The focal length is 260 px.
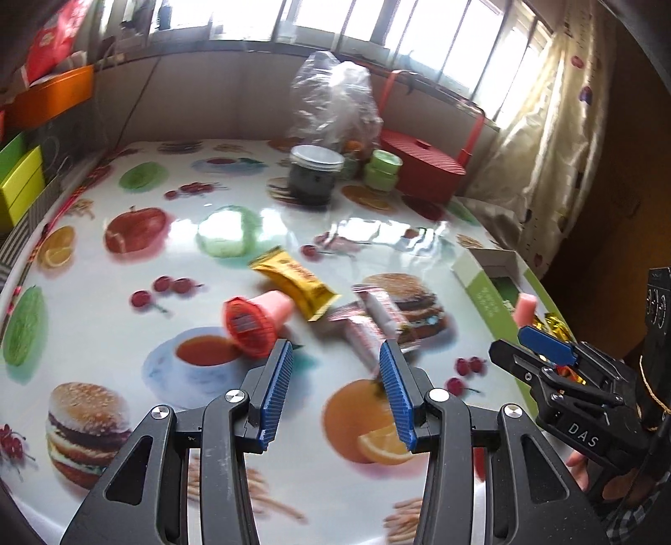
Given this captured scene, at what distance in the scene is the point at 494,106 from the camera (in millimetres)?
565

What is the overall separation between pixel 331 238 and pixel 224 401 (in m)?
0.240

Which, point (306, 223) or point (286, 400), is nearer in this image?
point (286, 400)

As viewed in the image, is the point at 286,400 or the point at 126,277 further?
the point at 126,277

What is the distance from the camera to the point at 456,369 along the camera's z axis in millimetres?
213

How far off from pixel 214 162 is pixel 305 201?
0.183 metres

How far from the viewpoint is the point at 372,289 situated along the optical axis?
0.768 ft

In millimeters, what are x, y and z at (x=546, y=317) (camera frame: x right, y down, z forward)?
(300, 51, 268)

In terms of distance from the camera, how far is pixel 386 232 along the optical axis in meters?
0.334

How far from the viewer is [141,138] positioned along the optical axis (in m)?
0.368

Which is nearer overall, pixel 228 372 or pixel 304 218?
pixel 228 372

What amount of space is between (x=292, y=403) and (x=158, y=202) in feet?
0.931

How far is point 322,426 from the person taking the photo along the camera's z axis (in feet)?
0.509

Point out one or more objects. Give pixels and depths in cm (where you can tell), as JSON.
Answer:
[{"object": "red lidded basket", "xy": [424, 163], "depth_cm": 40.2}, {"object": "clear plastic bag", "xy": [331, 96]}, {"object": "pink jelly cup", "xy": [256, 321], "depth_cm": 15.9}, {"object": "silver lid", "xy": [317, 155], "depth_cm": 31.3}, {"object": "yellow snack packet", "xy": [294, 280], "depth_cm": 20.8}, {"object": "curtain", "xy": [545, 146]}]

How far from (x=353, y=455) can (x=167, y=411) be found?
13.0 centimetres

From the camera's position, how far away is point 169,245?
22.2cm

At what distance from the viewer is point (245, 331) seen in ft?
0.546

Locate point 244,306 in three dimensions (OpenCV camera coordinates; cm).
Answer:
(-5.7, 1.6, 15.8)
